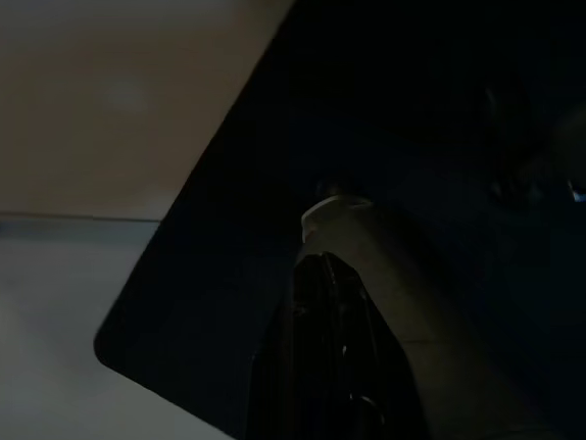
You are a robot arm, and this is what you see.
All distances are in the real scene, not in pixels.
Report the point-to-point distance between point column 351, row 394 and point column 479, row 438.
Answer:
roughly 1.6 inches
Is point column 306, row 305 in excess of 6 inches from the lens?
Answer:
No.
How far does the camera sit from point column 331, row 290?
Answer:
The camera is 3.4 inches from point column 331, row 290.
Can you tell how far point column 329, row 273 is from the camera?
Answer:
3.6 inches.
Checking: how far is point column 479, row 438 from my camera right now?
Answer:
About 3.4 inches from the camera.
